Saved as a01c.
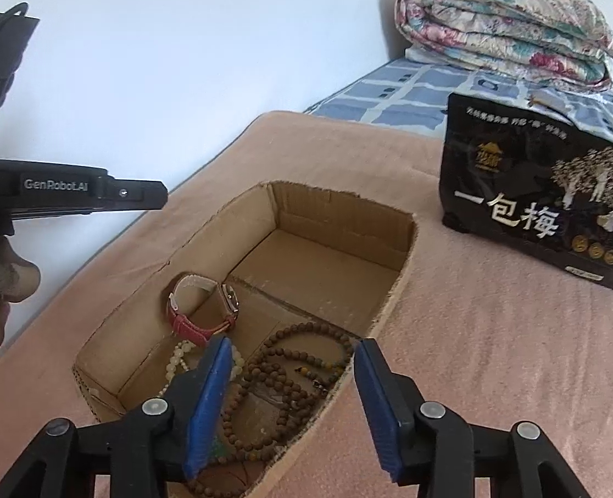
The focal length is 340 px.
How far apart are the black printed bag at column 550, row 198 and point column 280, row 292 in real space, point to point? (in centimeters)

About 27.2cm.

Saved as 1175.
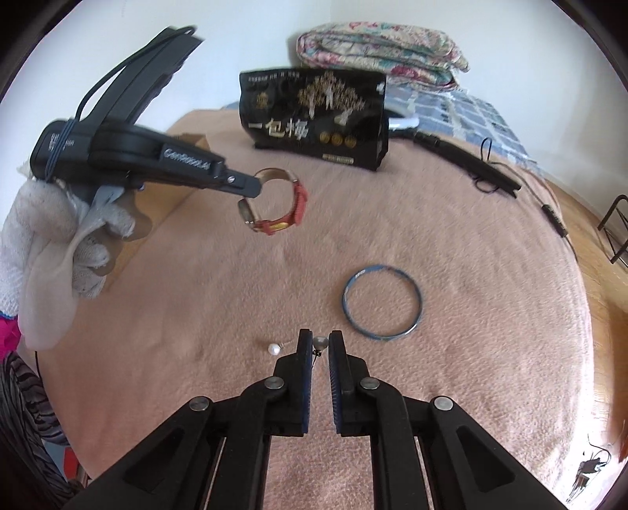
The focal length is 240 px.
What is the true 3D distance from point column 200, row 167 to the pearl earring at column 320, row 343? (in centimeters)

Straight line: 11.9cm.

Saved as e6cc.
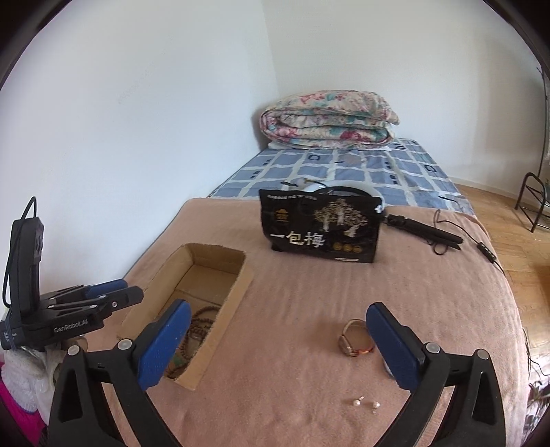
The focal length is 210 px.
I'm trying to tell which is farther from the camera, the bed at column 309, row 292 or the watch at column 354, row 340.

The bed is further away.

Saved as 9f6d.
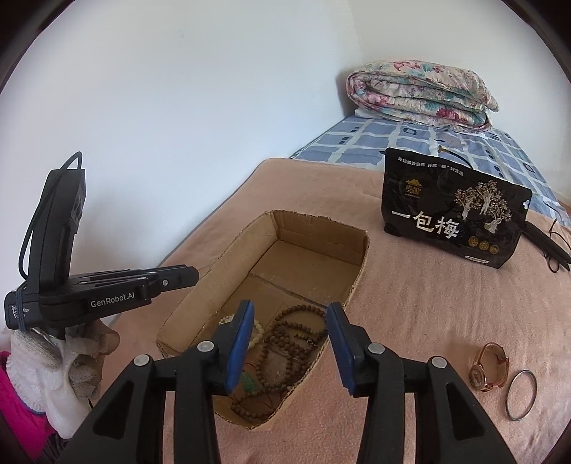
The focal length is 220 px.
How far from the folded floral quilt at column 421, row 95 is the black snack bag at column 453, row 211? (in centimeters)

Approximately 84.2cm.

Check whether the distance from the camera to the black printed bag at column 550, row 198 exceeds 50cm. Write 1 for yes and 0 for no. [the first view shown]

0

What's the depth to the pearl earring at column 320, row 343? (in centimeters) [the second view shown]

Depth: 12.8cm.

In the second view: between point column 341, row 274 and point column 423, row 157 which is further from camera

My answer is point column 423, row 157.

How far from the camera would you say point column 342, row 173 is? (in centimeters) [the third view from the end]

About 31.3cm from the camera.

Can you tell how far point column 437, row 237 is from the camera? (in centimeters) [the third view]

Its depth is about 40.0cm.

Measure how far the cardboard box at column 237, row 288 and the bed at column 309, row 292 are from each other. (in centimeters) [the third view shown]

About 12.9cm, straight-line.

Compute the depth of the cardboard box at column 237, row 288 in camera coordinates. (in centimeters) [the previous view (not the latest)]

About 34.6cm.

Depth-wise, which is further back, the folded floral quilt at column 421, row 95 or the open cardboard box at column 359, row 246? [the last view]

The folded floral quilt is further.

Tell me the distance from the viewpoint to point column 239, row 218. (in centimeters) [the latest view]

About 45.6cm.

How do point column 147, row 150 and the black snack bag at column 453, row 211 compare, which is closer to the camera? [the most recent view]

The black snack bag at column 453, row 211, I think.

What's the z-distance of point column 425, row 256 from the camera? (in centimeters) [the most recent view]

It's roughly 29.0cm from the lens.

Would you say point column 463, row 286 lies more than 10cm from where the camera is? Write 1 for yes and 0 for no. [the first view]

1

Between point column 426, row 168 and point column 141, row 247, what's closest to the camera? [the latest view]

Looks like point column 426, row 168.

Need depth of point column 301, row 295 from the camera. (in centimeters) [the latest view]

Around 29.1cm.

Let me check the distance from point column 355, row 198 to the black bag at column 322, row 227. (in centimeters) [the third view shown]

About 8.8cm, straight-line.

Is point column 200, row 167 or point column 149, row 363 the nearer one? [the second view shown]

Closer: point column 200, row 167

